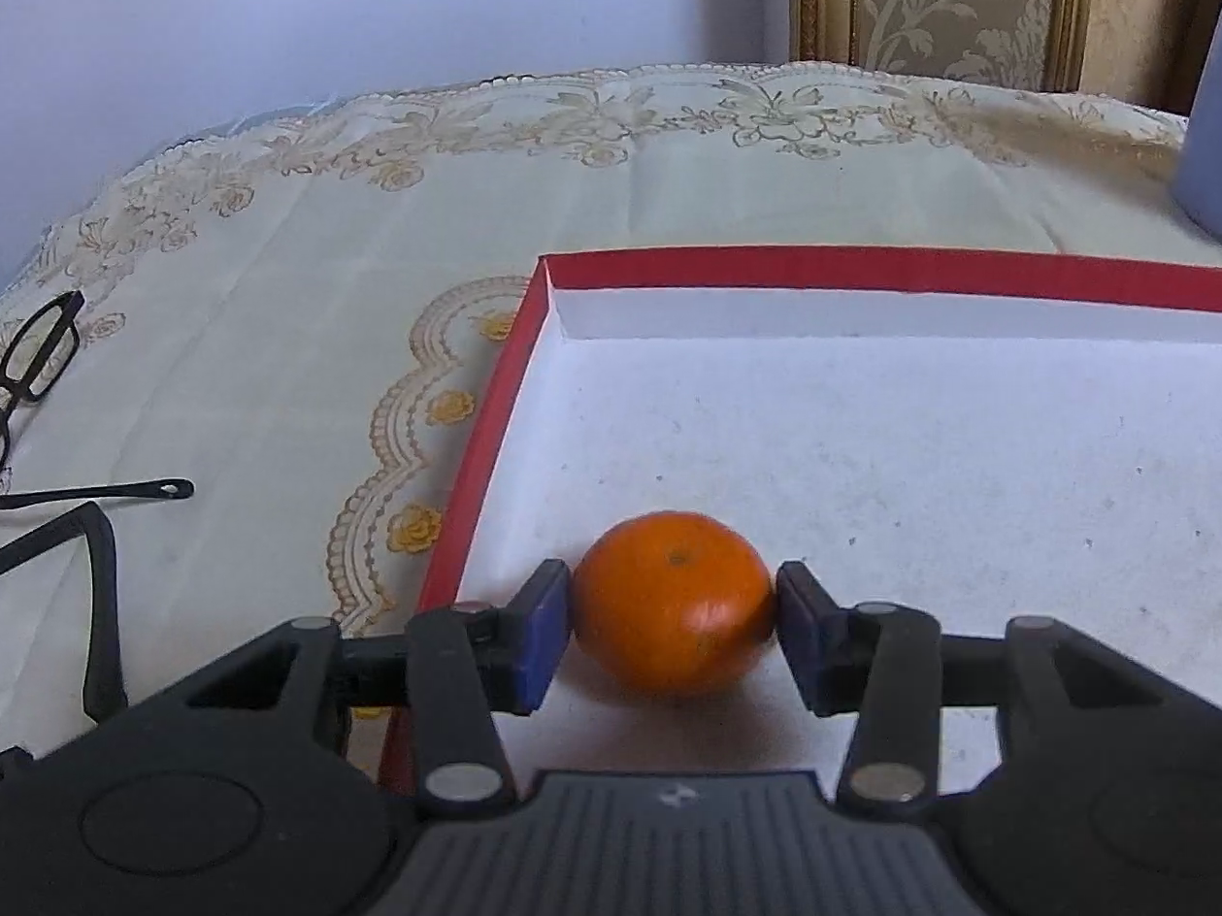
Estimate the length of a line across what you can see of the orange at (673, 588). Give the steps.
Actual size ≈ 3.9 cm
Edge pixels: (673, 511), (673, 697)
Size in pixels = 697 - 511 = 186 px
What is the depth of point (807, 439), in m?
0.217
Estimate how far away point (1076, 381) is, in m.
0.230
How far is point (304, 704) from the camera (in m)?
0.070
